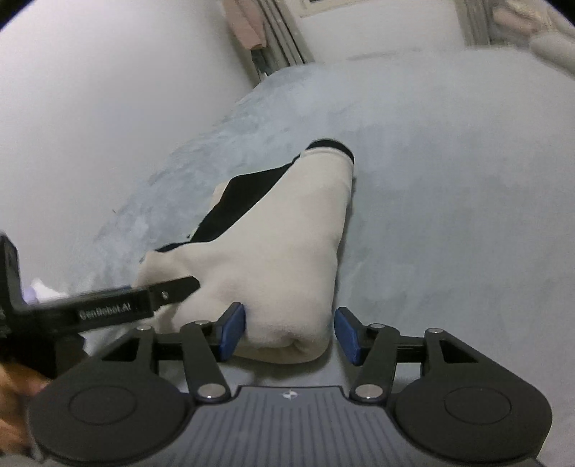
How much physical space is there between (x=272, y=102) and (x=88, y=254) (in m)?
0.68

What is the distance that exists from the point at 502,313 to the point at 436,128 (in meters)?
0.29

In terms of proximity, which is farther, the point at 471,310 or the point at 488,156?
the point at 488,156

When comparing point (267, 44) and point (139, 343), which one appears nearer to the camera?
point (139, 343)

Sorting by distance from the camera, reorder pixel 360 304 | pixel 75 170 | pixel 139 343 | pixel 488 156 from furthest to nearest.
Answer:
1. pixel 75 170
2. pixel 488 156
3. pixel 360 304
4. pixel 139 343

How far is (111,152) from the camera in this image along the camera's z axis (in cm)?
109.9

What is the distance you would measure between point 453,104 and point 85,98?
5.010 ft

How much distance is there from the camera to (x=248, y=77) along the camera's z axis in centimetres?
214.0

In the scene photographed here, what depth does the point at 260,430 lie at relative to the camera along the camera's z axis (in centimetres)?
4.6

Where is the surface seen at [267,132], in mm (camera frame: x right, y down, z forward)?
(-47, -246, 522)

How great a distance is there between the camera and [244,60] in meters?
2.07

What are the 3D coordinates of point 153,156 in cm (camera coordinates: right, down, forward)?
(-78.8, -54.6, 134.7)

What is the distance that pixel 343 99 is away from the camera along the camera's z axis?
0.54 meters

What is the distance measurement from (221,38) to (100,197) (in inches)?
70.30

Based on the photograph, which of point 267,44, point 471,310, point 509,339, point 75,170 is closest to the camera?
point 509,339

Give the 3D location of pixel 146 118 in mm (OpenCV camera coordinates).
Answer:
(-838, -774, 1272)

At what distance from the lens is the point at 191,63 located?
151.4 centimetres

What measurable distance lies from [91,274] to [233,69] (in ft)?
7.46

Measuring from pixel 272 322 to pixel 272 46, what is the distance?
8.164ft

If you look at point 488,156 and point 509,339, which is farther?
point 488,156

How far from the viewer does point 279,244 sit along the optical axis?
161 mm

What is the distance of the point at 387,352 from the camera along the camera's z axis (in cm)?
7.7

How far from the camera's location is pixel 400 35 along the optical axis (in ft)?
5.19
